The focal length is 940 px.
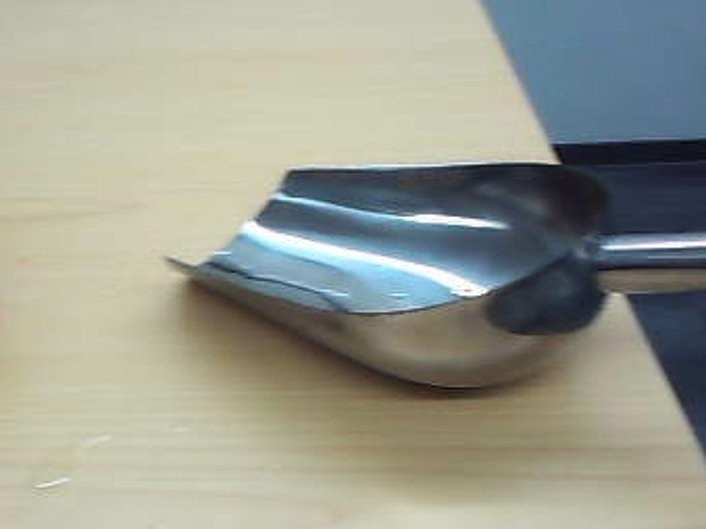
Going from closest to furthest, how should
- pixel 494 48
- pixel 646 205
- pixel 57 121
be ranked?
pixel 57 121 < pixel 494 48 < pixel 646 205

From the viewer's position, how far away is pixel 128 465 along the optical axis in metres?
0.301

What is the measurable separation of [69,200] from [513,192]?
21.6cm

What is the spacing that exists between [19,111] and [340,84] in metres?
0.189

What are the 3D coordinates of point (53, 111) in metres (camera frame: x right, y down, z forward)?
(-0.174, -0.089, 0.543)

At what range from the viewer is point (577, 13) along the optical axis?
1.911 meters

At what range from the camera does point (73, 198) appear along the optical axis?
0.454 m

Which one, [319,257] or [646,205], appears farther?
[646,205]

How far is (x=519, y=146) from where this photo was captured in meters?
0.494

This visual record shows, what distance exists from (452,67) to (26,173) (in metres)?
0.265

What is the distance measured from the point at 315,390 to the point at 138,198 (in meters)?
0.169

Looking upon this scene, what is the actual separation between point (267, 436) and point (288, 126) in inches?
9.80

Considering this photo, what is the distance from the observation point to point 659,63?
198.2 cm

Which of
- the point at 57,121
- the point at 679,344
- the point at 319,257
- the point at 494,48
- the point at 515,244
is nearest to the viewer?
the point at 515,244

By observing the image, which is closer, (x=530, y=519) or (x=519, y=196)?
(x=530, y=519)

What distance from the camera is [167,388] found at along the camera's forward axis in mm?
334

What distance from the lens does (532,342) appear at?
30.6 cm

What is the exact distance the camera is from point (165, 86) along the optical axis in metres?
0.573

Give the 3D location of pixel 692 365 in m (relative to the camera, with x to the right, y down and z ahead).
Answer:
(0.540, 0.162, 1.549)

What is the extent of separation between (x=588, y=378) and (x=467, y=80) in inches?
10.86

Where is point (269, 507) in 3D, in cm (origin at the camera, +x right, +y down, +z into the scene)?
(-2.5, 7.4, 28.5)

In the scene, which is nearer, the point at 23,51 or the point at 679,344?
the point at 23,51

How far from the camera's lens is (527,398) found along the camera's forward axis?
1.075 feet
